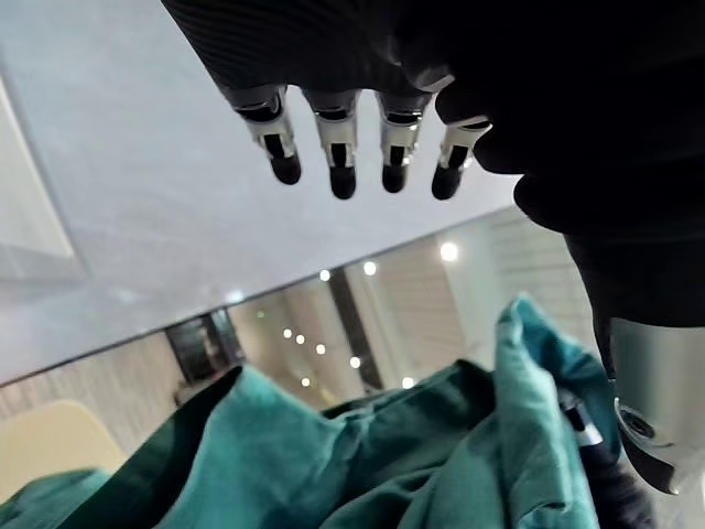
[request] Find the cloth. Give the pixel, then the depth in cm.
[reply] (x=362, y=463), 20.0 centimeters
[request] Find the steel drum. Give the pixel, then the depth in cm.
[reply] Not in the image
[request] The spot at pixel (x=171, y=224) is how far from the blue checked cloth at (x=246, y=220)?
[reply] Not in the image
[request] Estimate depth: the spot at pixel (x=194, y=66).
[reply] 62.8 centimeters
